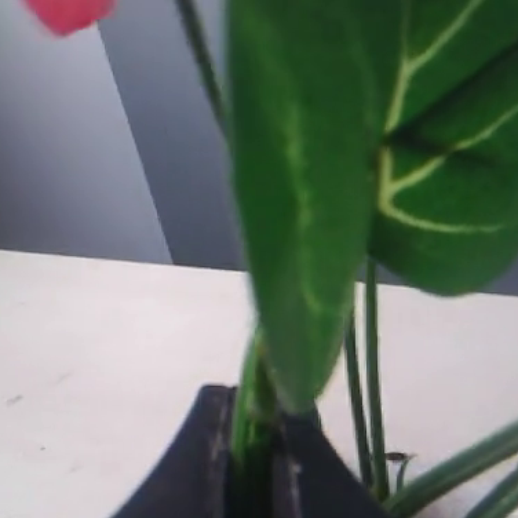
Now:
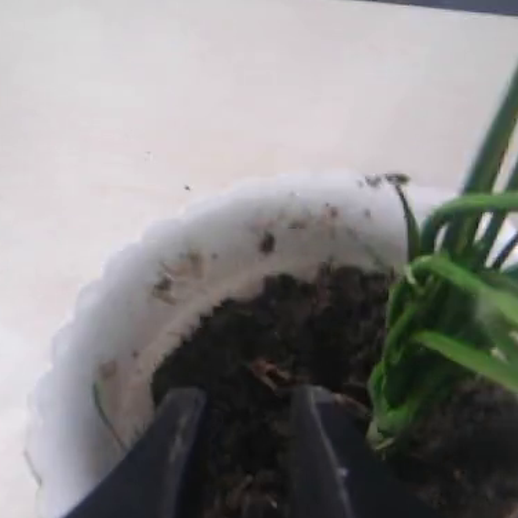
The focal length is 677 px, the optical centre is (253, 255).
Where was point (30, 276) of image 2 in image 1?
[92, 513]
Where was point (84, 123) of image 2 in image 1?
[150, 366]
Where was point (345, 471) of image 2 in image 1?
on the gripper
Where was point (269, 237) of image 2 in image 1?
hidden
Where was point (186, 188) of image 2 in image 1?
hidden
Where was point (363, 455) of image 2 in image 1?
on the gripper
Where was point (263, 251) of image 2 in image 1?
hidden
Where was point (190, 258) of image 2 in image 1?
hidden
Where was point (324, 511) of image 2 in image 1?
on the gripper
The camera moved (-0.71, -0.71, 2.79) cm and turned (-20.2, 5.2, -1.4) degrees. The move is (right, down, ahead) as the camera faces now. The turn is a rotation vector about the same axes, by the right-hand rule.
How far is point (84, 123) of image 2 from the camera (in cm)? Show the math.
Same point in image 1: (150, 366)
Lens distortion: small
Corrected for the turn = (150, 366) rotated by (20.2, -5.2, 1.4) degrees = (85, 121)
Shift in y = 121 - 123 = -2 px, too small to triangulate
Depth by eye: about 37.3 cm
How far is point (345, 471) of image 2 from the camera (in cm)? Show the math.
Same point in image 1: it moves with the camera, so can't triangulate
Depth by eye: about 8.7 cm
